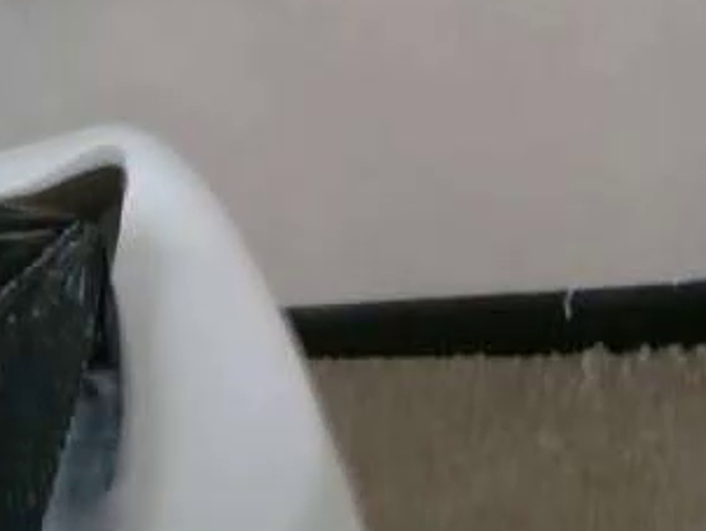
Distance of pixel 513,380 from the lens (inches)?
25.2 in
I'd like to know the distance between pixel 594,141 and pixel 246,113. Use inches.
9.8 in
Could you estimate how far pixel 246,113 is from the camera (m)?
0.568 m
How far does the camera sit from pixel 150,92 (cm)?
58.3 cm
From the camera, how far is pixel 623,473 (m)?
0.567 m
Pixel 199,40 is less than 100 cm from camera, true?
yes
